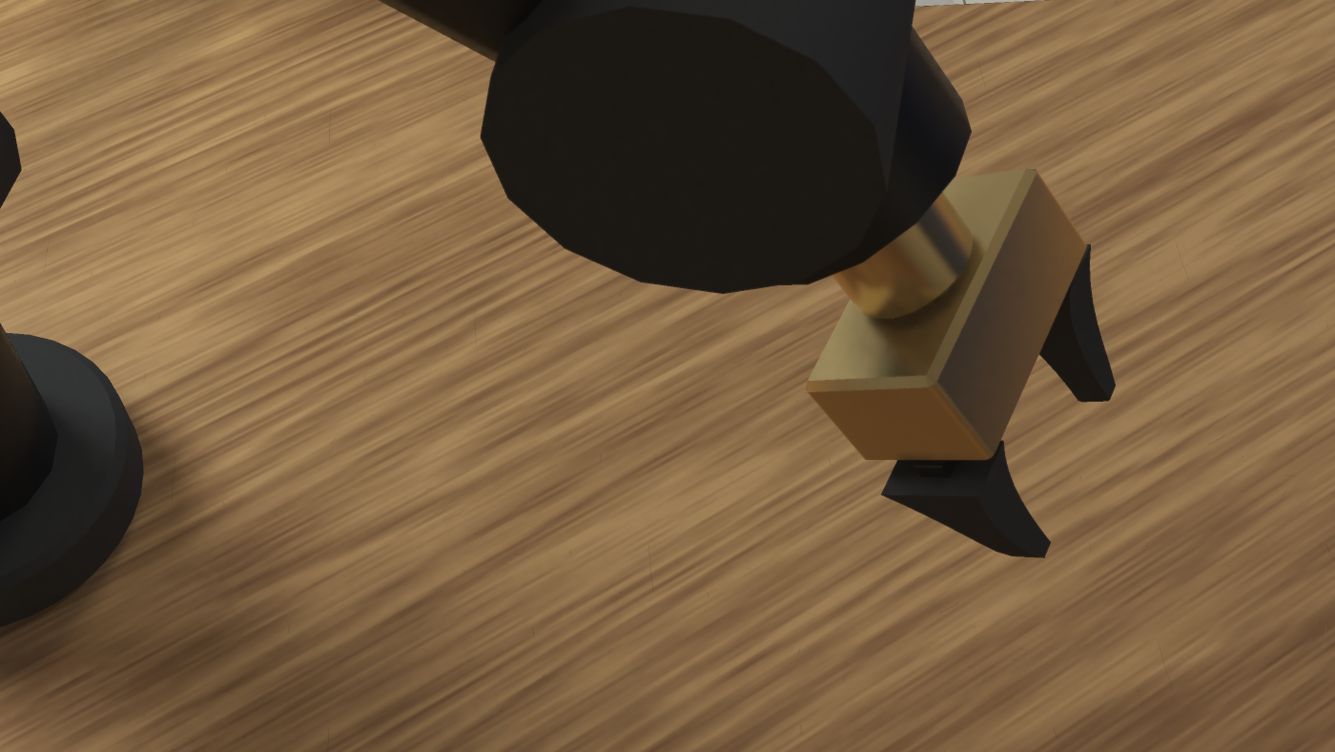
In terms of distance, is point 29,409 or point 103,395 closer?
point 29,409

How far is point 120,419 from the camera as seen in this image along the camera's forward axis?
740 millimetres

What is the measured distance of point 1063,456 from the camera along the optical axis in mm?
767

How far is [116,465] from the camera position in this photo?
0.726m

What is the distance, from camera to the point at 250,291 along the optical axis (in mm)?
823

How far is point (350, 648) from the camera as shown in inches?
28.05

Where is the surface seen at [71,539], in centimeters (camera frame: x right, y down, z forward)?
(-25.4, 7.0, 70.6)

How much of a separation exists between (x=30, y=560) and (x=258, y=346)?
15.7 centimetres

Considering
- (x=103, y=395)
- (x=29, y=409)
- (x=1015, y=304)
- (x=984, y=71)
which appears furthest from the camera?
(x=984, y=71)

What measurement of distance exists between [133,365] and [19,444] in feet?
0.362

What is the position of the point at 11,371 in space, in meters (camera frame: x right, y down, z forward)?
(-0.270, -0.002, 0.681)

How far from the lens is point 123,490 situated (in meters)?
0.731

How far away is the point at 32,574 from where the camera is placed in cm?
69.8

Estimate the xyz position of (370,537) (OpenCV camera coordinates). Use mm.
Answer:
(-133, 73, 743)

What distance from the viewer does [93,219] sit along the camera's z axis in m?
0.850

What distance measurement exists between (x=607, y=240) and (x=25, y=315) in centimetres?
46.2

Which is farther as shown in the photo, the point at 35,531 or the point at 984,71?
the point at 984,71

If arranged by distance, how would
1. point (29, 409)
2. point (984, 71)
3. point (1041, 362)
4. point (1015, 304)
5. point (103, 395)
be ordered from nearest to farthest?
point (1015, 304) → point (29, 409) → point (103, 395) → point (1041, 362) → point (984, 71)

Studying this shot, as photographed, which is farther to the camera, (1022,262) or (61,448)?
(61,448)

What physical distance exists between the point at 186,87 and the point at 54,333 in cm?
17.0

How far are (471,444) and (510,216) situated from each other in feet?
0.456

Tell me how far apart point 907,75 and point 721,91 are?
0.242 feet

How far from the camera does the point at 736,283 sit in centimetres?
46.9
